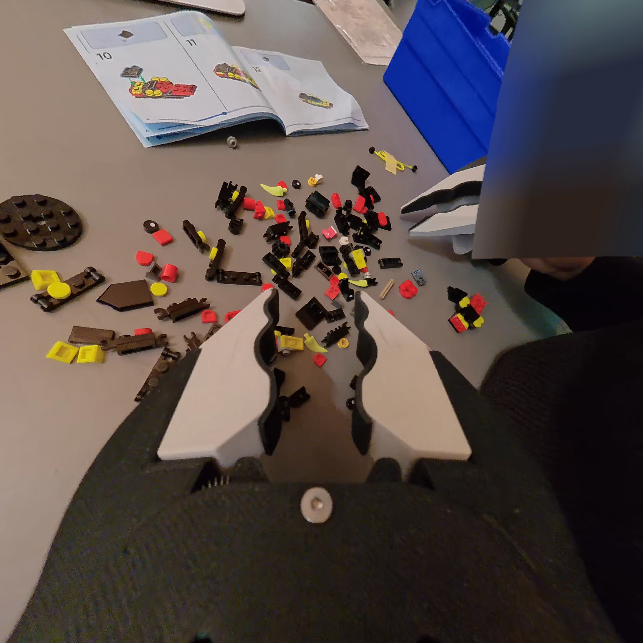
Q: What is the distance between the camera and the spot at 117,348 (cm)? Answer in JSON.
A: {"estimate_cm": 12.9}
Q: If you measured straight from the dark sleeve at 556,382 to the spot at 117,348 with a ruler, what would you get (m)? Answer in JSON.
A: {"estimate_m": 0.308}
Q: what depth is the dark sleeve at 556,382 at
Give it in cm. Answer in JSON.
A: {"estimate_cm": 22.1}
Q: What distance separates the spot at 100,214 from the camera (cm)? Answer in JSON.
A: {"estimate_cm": 15.5}
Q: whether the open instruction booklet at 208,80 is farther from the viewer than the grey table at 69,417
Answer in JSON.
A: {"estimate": true}
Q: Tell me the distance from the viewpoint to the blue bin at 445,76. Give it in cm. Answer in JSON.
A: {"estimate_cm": 34.5}
